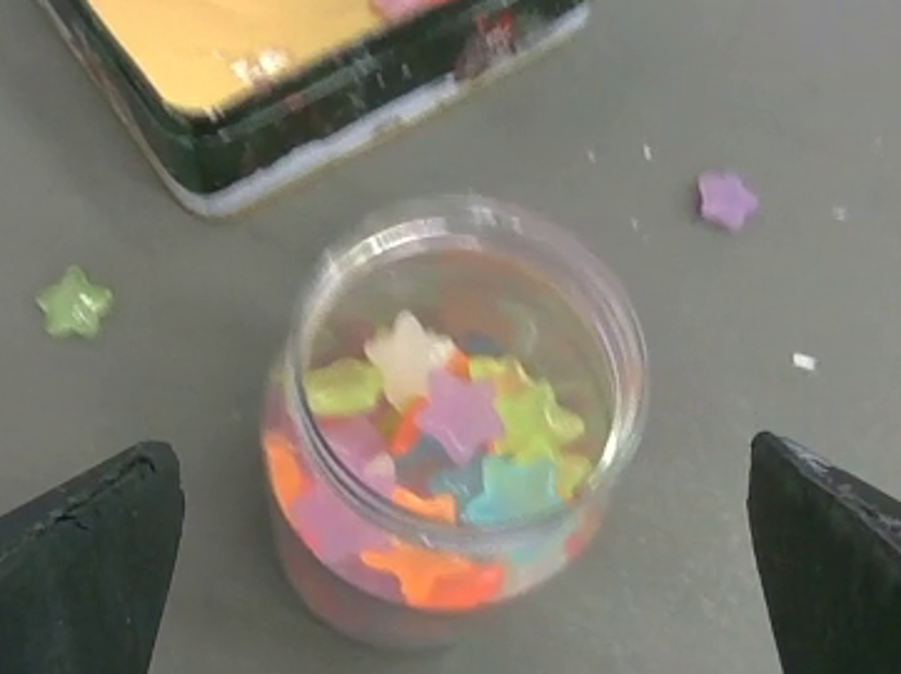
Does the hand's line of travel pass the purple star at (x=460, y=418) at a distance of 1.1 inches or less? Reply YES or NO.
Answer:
NO
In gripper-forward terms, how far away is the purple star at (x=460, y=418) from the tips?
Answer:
4.6 centimetres
